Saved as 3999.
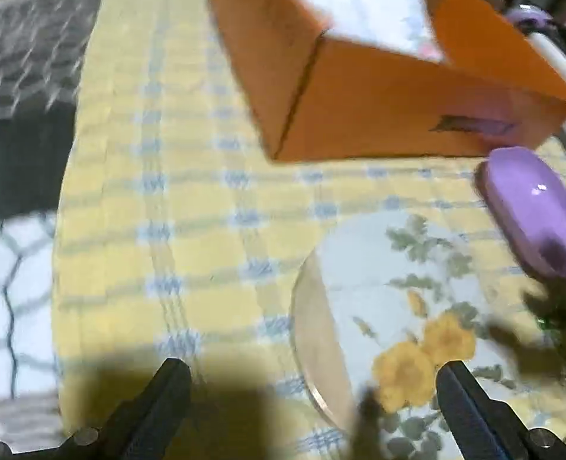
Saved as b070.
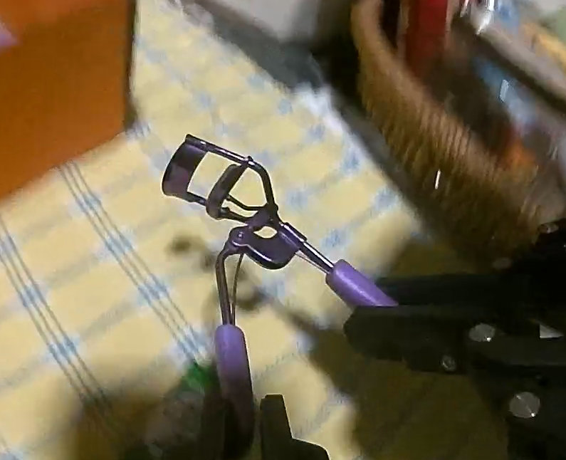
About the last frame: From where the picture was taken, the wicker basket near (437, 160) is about twenty-one centimetres away.
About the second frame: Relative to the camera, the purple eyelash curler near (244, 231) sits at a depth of fourteen centimetres.
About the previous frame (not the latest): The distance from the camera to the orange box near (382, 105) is nineteen centimetres.
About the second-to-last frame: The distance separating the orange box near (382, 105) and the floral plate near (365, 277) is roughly ten centimetres.
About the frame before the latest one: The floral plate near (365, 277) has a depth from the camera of nineteen centimetres.
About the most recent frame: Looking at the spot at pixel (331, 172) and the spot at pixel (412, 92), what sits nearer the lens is the spot at pixel (412, 92).
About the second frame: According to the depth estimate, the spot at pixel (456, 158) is twenty centimetres from the camera.
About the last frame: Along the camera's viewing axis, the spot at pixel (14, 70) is fourteen centimetres out.
